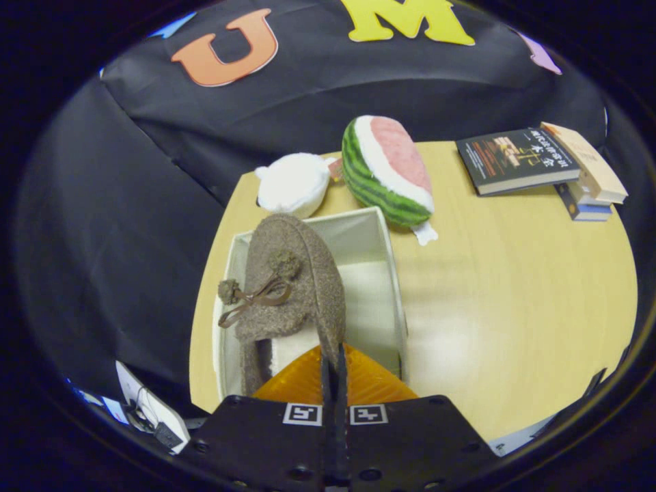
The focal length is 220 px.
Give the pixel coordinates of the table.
(500, 300)

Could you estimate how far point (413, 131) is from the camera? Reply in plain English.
Roughly 54.9 cm.

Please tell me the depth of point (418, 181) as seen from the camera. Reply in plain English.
About 30.5 cm from the camera.

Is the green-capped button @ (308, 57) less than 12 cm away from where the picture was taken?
This image doesn't seem to have a green-capped button in it.

